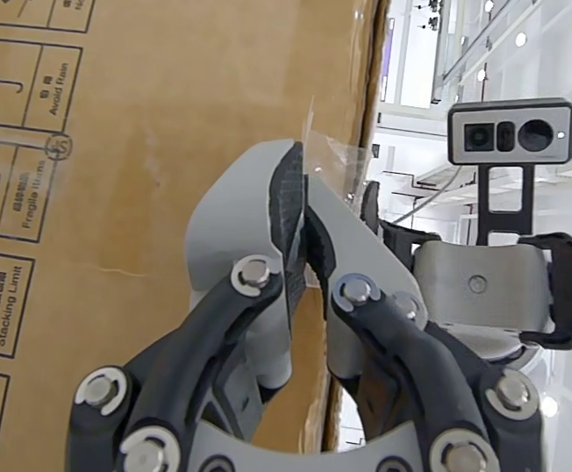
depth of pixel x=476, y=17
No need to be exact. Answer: 662 centimetres
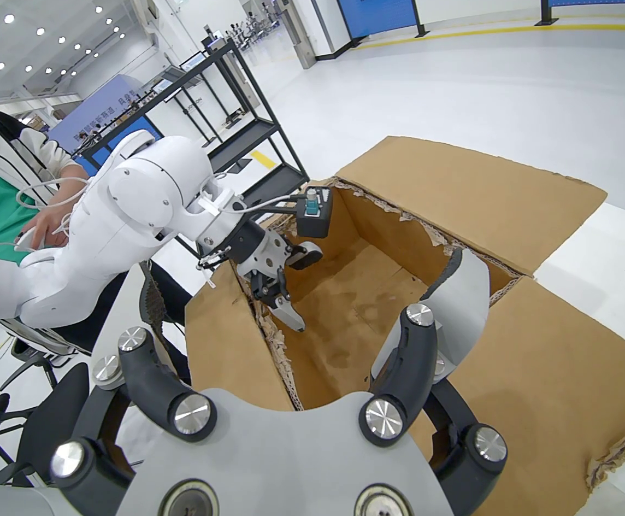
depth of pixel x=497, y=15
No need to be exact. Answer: 222 centimetres
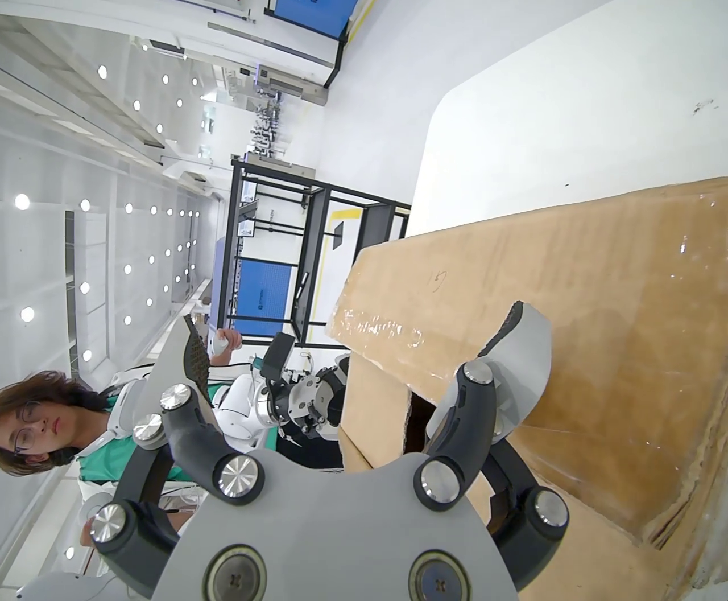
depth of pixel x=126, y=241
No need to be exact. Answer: 454 centimetres
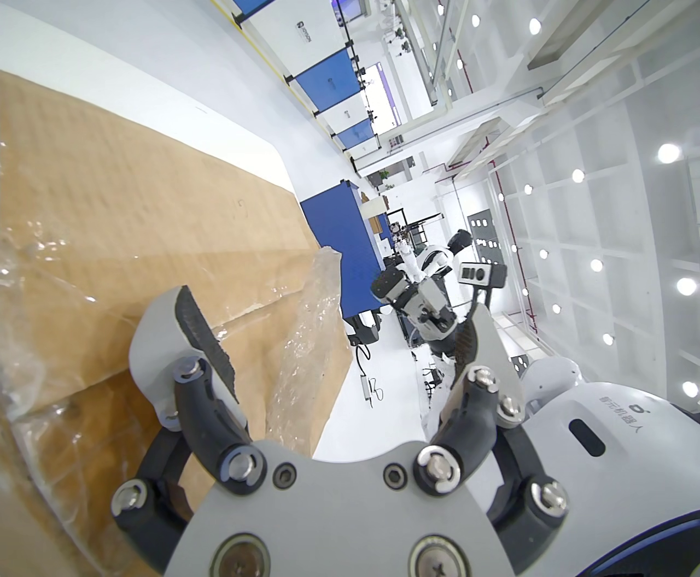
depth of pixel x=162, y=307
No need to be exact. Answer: 9 centimetres
